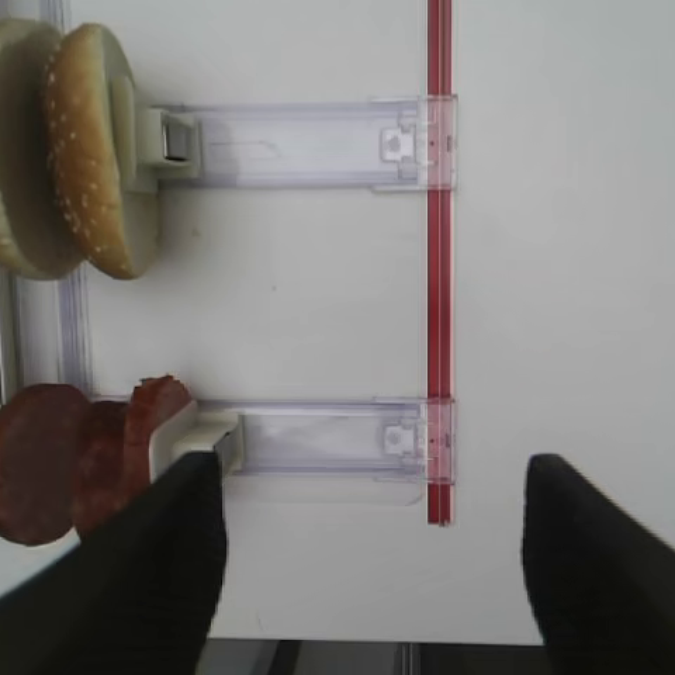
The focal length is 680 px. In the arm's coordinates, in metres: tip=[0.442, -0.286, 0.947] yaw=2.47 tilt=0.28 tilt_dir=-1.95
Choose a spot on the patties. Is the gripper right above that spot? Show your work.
Patties: at (69, 456)
Spot straight below the gripper: (405, 343)
Gap right in the image ≈ -0.127 m
Gap up in the image ≈ -0.038 m
Image right, in the arm's axes = (cos(yaw), sin(yaw)) = (cos(2.47), sin(2.47)) = (-0.783, 0.622)
Image up, in the arm's axes = (-sin(yaw), cos(yaw)) = (-0.622, -0.783)
Move = gap right * image right + gap up * image up = -0.127 * (-0.783, 0.622) + (-0.038) * (-0.622, -0.783) = (0.123, -0.049) m
Goal = tip + move = (0.442, -0.286) + (0.123, -0.049) = (0.565, -0.335) m
Length of the move = sqrt(0.123^2 + (-0.049)^2) = 0.132 m
Lined up (within 0.02 m)? 0.132 >= 0.02, so no
